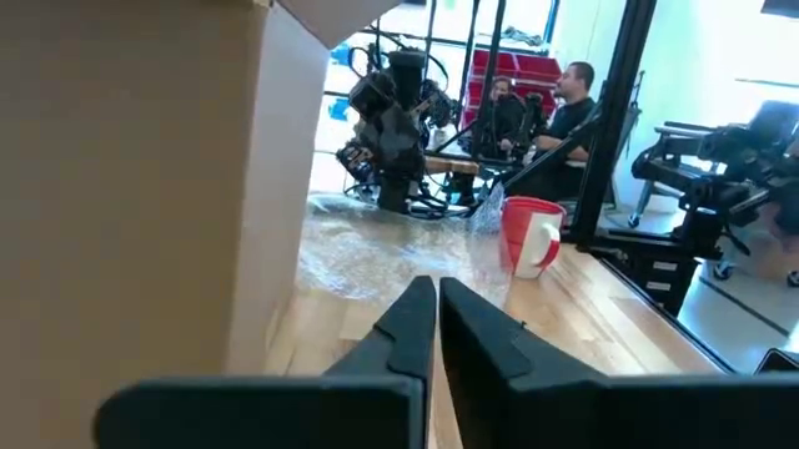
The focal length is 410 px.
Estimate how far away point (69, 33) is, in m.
0.139
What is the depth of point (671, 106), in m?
2.957
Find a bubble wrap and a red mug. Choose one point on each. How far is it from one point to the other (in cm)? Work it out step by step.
Bubble wrap: pixel (370, 247), depth ≈ 59.3 cm
Red mug: pixel (533, 217), depth ≈ 53.4 cm
Offset across the image ≈ 22.5 cm
Depth offset = 59.3 − 53.4 = 5.9 cm
Total distance = √(offset across the image² + depth offset²) = √(22.5² + 5.9²) = 23.3 cm
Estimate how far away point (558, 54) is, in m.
3.013
